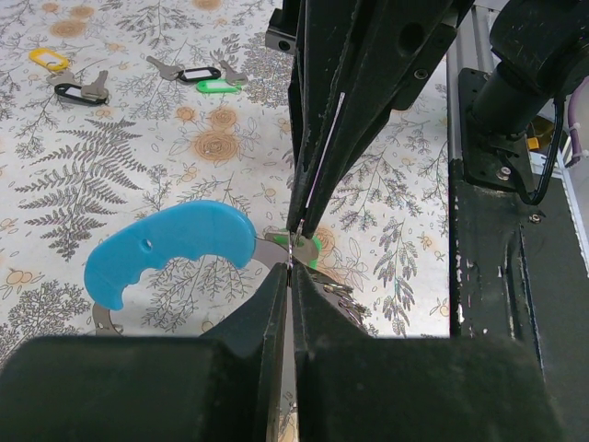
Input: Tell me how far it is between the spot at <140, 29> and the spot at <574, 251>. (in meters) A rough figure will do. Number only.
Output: 0.54
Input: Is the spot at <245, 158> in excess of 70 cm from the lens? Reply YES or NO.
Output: NO
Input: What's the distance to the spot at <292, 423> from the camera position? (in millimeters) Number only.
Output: 226
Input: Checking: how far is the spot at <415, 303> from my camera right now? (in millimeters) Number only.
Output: 281
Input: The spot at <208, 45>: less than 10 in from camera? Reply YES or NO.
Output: NO
